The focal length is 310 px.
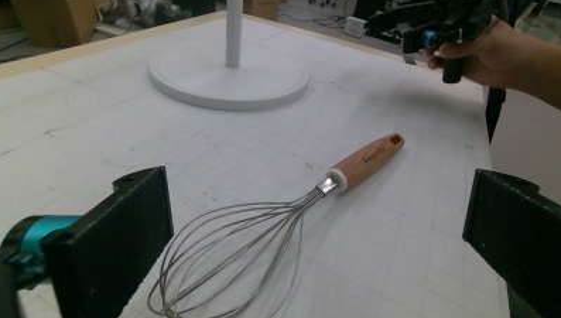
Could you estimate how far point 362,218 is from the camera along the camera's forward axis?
0.24 meters

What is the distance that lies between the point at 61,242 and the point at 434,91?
508mm

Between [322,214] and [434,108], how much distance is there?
0.907 ft

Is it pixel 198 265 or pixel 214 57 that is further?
pixel 214 57

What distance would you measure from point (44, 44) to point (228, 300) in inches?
91.94

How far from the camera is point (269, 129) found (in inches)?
12.63

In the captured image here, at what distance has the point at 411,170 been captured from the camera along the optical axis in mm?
294

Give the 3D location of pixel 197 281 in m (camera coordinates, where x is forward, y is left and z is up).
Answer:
(0.180, 0.049, -0.072)

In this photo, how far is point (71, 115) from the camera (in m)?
0.30

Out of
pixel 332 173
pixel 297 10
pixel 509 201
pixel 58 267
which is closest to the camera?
pixel 58 267

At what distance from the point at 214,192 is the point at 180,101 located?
15.2 cm

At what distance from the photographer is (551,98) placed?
367mm

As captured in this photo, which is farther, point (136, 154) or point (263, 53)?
point (263, 53)

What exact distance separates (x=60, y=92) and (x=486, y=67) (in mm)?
494

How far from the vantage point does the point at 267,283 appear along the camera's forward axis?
18.4cm

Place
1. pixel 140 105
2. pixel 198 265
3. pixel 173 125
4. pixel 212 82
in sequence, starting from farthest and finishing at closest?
pixel 212 82 > pixel 140 105 > pixel 173 125 > pixel 198 265

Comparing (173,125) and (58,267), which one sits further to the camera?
(173,125)

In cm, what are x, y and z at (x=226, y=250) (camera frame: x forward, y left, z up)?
(19.9, 3.5, -6.0)

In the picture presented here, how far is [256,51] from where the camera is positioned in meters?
0.47

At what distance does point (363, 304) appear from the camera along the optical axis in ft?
0.59

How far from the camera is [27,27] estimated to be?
1.80 metres

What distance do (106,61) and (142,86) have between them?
0.09m

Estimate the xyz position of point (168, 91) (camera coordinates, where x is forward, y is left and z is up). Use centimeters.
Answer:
(34.8, 12.5, 7.6)
